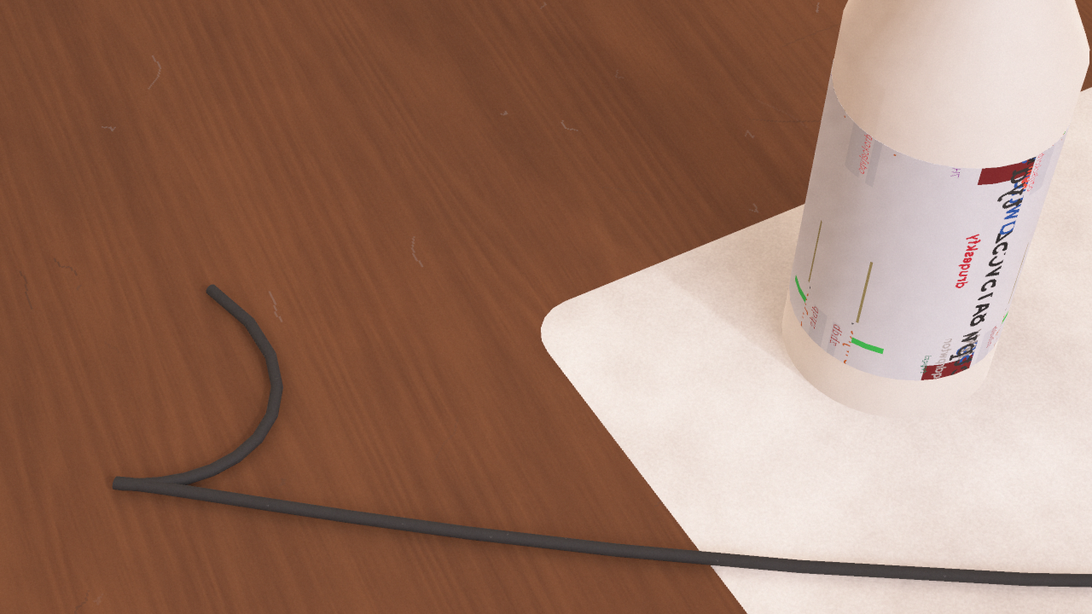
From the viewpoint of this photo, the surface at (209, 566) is 44.0 centimeters away.
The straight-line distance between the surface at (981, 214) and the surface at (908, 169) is 2.2 centimeters.
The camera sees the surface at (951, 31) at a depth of 39.8 centimeters.
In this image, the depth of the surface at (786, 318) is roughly 49.1 centimeters.
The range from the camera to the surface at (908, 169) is 41.9 centimeters.
